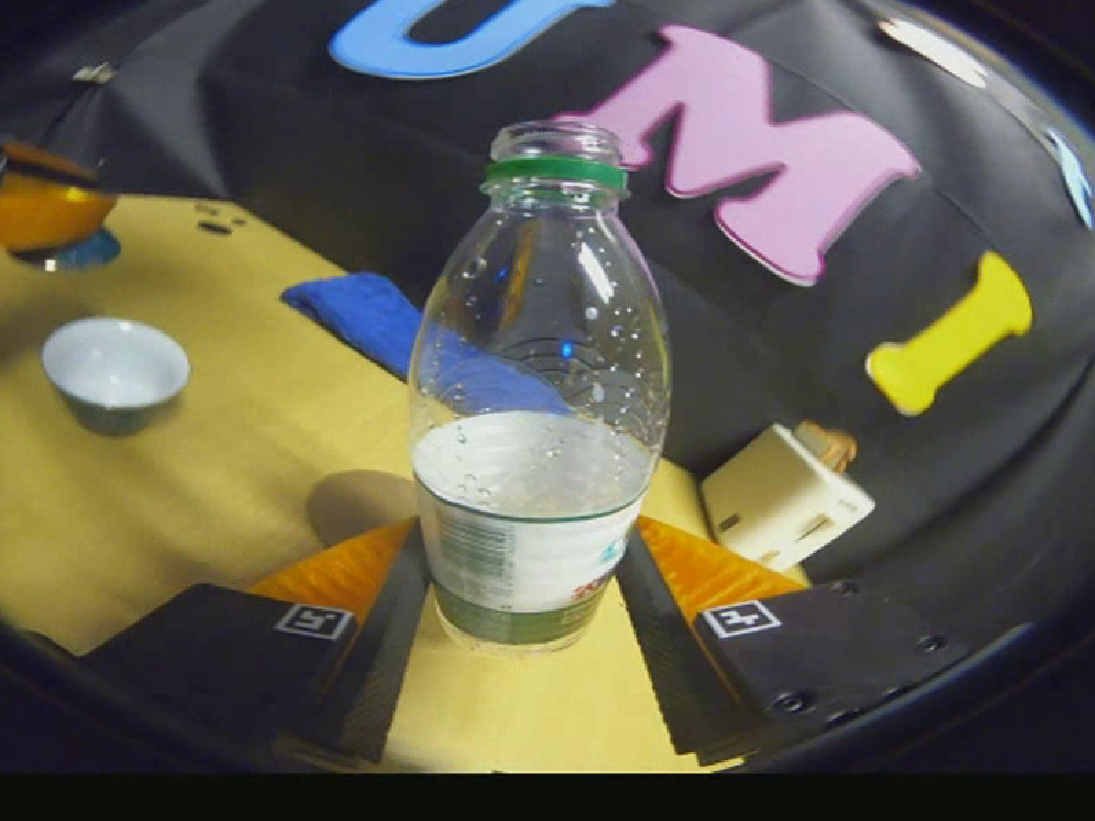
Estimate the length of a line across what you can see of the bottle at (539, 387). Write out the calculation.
True size: about 6.2 cm
Opposite edges: (410, 387), (669, 387)
Size in the image = 669 - 410 = 259 px
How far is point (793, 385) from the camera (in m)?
0.540
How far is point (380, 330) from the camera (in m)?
0.421
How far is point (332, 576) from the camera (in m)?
0.095
